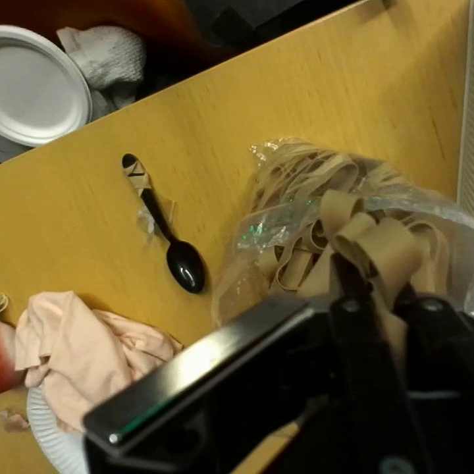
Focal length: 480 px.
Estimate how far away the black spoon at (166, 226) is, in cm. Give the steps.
True size ≈ 15.5 cm
Endpoints: (130, 154), (199, 292)
Apparent size = √((199 - 130)² + (292 - 154)²) = 154 px
Depth = focal length × true size / apparent size = 480 × 15.5 / 154 = 48.3 cm
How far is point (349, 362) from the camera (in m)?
0.102
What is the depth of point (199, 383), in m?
0.096
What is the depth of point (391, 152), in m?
0.425
